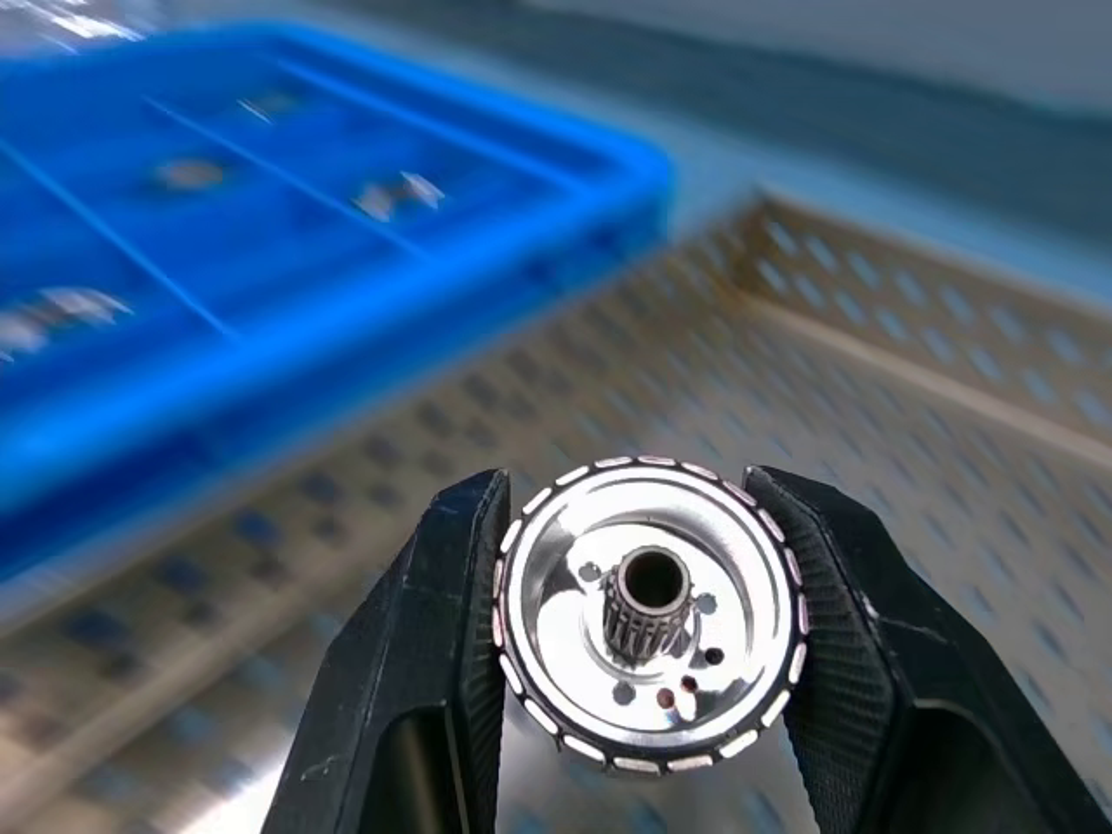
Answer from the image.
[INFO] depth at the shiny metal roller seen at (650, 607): 7.6 centimetres.
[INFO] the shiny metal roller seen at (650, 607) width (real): 3.5 centimetres.
